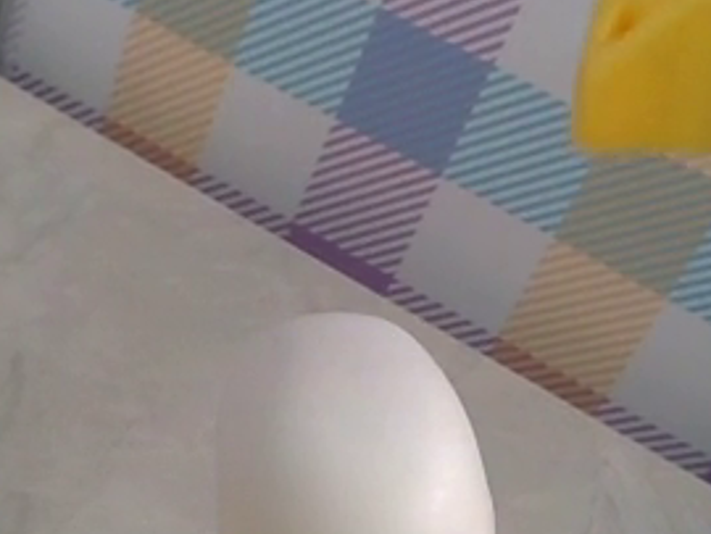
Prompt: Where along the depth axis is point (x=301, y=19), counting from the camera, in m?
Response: Approx. 0.729 meters

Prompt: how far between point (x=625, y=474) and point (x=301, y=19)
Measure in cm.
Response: Approx. 37.7 centimeters

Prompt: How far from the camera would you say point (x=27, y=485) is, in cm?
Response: Approx. 45.8 centimeters

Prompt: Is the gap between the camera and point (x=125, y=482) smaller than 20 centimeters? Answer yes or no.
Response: No

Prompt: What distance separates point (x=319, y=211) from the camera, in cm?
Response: Approx. 77.4 centimeters

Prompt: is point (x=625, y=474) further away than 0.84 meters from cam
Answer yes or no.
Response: No

